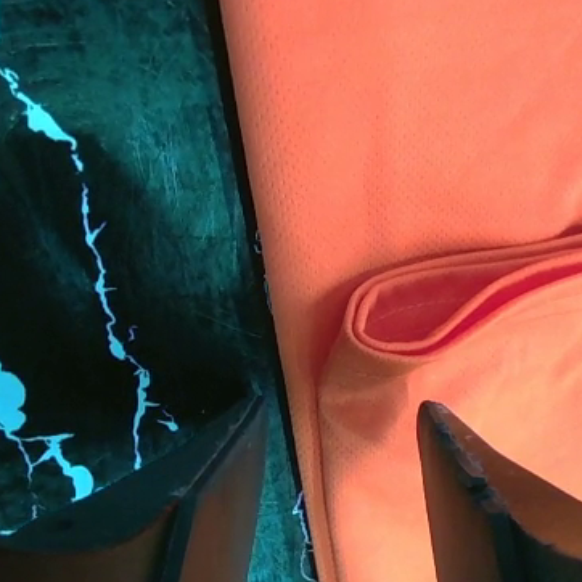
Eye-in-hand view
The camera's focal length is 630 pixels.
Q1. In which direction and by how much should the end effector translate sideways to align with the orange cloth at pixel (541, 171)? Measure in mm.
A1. right 51

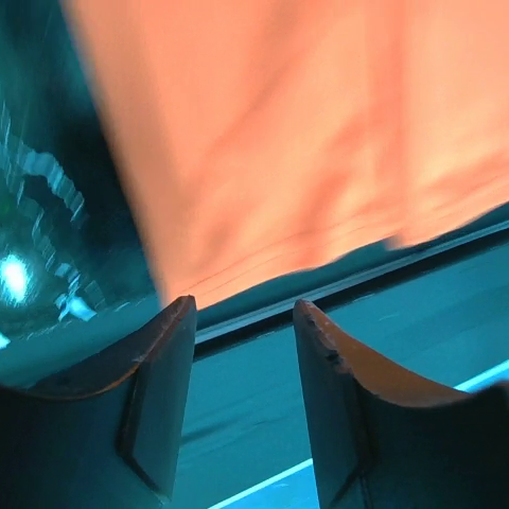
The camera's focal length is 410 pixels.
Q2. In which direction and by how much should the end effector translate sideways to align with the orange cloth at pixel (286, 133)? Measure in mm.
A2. right 16

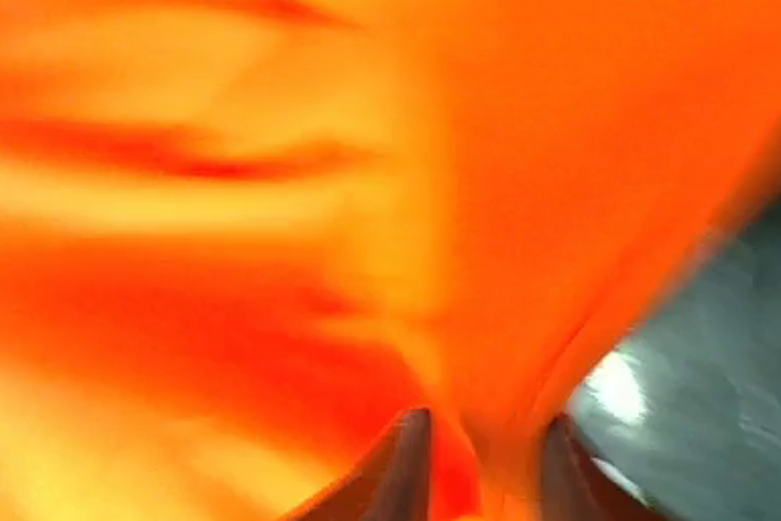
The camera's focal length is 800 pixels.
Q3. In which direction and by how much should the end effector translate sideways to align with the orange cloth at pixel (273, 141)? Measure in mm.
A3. left 49

